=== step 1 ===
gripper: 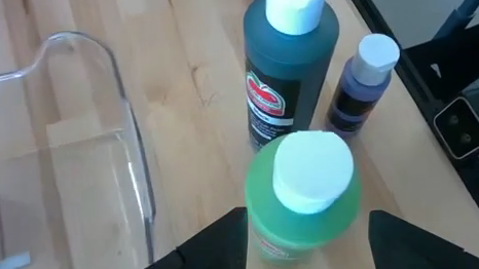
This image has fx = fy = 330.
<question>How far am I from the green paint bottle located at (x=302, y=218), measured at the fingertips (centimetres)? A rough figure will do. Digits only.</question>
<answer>2</answer>
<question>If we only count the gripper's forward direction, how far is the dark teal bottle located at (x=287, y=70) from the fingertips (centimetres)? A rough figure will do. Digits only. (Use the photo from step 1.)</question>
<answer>8</answer>
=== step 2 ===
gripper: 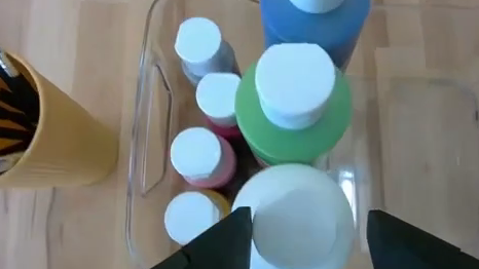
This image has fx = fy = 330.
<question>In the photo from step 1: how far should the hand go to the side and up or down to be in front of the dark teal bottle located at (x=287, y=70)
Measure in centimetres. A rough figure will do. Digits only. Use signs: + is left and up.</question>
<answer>+1, +4</answer>
